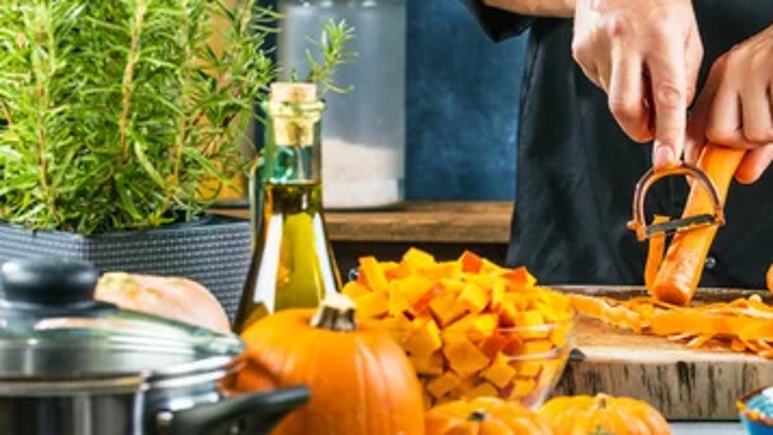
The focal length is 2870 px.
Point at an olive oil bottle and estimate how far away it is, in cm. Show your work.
Location: (289, 211)
Edges: (280, 310), (297, 83)
Size in pixels = sqrt((297 - 280)^2 + (310 - 83)^2) = 228 px
True size ≈ 15.6 cm
Distance = focal length * true size / size in pixels = 2870 * 15.6 / 228 = 196.4 cm
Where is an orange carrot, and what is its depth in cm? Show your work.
Location: (700, 239)
Edges: (667, 301), (726, 148)
Size in pixels = sqrt((726 - 667)^2 + (301 - 148)^2) = 164 px
True size ≈ 14.2 cm
Distance = focal length * true size / size in pixels = 2870 * 14.2 / 164 = 248.5 cm
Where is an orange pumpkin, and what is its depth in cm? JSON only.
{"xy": [341, 394], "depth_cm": 176.5}
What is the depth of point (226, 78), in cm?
226.6
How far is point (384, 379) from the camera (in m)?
1.778
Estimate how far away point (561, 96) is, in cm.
303.1
